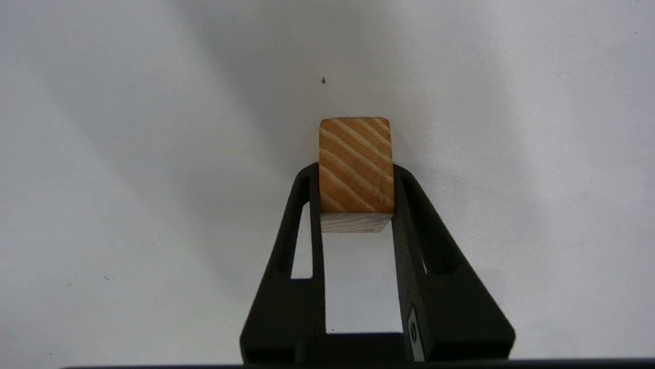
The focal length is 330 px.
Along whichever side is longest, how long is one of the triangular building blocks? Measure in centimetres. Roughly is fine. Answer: 4 cm
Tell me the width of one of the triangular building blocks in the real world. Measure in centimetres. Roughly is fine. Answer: 2 cm
